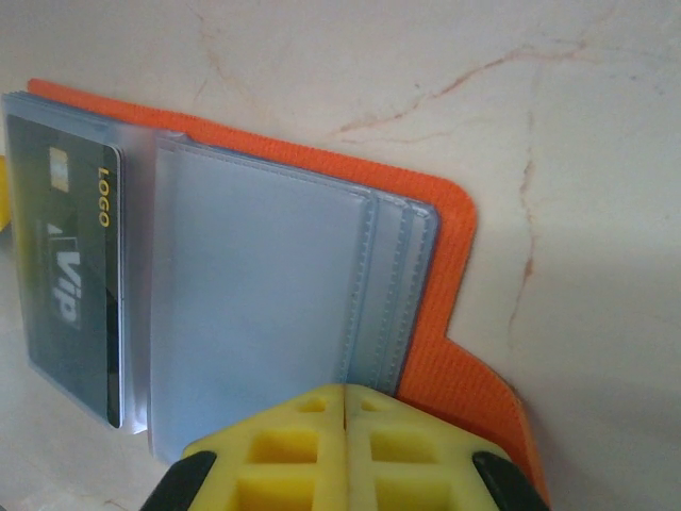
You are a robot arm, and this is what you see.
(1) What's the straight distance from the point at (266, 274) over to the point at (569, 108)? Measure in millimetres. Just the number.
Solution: 65
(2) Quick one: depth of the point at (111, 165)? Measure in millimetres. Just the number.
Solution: 101
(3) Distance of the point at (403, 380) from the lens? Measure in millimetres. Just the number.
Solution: 87
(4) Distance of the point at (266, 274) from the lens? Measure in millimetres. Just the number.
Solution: 94
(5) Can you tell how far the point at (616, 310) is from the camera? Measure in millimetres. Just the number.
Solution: 67
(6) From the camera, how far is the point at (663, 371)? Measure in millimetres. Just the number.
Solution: 65
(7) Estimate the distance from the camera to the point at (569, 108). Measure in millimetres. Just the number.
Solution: 64
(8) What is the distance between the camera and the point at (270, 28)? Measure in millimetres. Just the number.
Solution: 87
